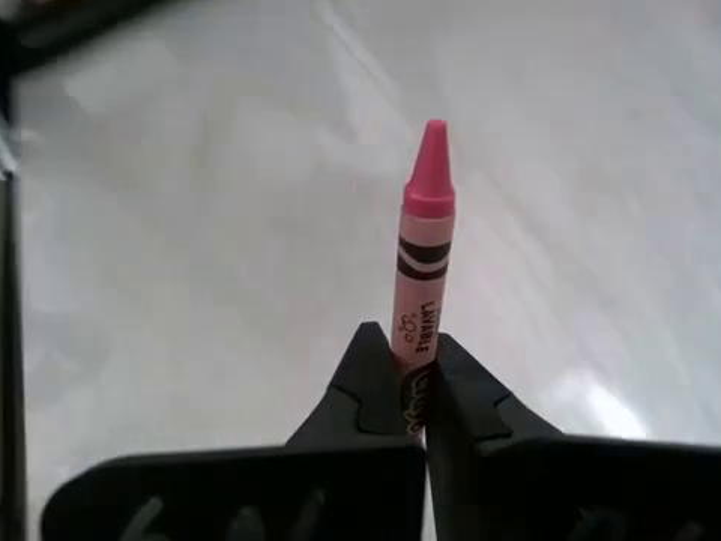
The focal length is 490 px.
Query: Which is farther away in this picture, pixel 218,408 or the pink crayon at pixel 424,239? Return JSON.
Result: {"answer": "pixel 218,408"}
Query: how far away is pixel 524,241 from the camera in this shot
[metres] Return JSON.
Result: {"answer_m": 0.231}
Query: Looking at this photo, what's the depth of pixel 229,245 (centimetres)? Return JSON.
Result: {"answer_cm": 27.0}
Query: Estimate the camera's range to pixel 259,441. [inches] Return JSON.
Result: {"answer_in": 7.9}
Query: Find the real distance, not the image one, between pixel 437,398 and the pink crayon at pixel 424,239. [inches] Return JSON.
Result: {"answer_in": 1.0}
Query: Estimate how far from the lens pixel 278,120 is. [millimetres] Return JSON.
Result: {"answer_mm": 305}
